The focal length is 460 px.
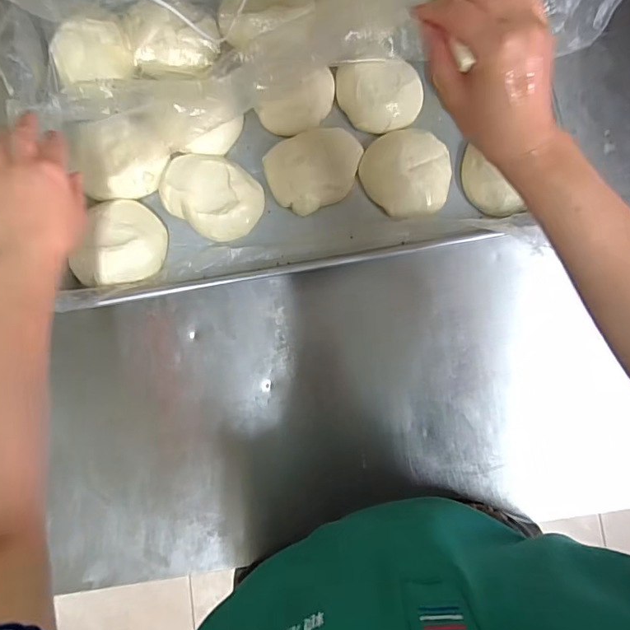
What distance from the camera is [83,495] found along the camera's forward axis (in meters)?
0.530

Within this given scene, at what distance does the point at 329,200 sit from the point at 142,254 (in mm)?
224

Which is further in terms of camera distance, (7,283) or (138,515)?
(138,515)

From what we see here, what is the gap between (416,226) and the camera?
545mm

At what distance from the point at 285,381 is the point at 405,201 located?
0.257 meters

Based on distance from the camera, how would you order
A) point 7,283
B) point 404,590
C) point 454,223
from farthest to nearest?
1. point 454,223
2. point 7,283
3. point 404,590

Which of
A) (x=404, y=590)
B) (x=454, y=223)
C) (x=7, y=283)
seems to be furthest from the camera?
(x=454, y=223)

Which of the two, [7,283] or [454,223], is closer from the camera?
[7,283]

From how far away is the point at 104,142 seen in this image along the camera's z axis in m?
0.520

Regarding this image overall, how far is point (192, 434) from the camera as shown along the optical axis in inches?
21.03

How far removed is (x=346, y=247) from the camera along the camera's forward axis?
557mm

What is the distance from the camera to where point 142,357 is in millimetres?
543

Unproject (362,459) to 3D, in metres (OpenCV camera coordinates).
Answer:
(0.056, 0.168, 0.545)

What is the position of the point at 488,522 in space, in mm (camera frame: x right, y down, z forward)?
(132, 157, 356)

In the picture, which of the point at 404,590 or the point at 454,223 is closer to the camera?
the point at 404,590

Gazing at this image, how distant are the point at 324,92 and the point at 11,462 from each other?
489mm

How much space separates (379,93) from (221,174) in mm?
210

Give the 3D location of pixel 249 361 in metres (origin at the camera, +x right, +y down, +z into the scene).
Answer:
(-0.077, 0.054, 0.543)

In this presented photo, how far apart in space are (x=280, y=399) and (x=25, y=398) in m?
0.270

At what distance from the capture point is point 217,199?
519 mm

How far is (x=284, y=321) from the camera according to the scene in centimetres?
55.4

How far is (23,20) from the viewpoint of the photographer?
0.511 m

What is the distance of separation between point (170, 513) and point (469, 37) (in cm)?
54.0
